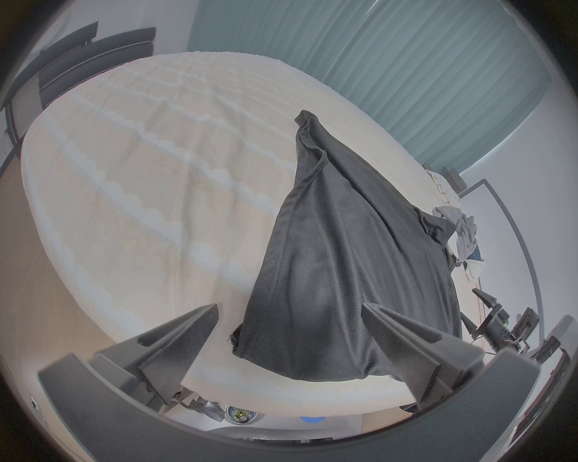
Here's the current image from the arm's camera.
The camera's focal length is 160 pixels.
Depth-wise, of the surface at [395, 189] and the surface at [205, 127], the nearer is the surface at [205, 127].
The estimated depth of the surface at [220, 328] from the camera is 9.2cm.
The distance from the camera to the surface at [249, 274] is 11.8cm.
